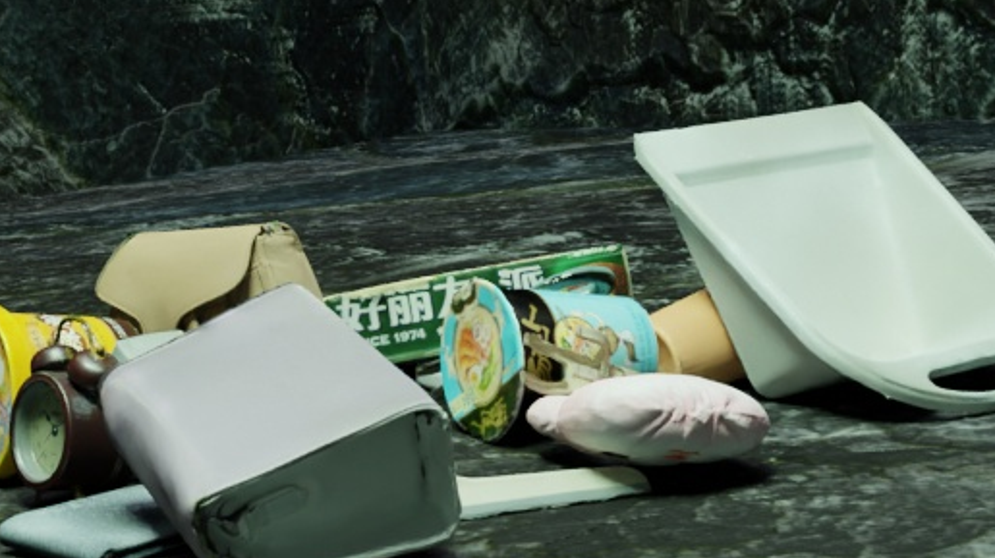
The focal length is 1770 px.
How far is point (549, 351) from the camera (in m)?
1.144
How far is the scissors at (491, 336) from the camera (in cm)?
129.8
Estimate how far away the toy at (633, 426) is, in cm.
106.6
